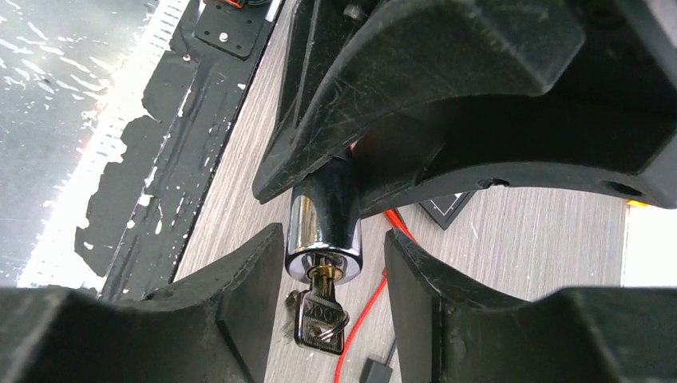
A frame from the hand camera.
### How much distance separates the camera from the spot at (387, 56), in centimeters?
6.0 centimeters

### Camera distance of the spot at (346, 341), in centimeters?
42.9 centimeters

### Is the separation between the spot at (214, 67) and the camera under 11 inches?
no

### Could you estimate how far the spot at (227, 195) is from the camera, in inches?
16.1 inches

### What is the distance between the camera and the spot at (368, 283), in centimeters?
45.1 centimeters

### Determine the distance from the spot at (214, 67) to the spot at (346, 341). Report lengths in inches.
14.9 inches

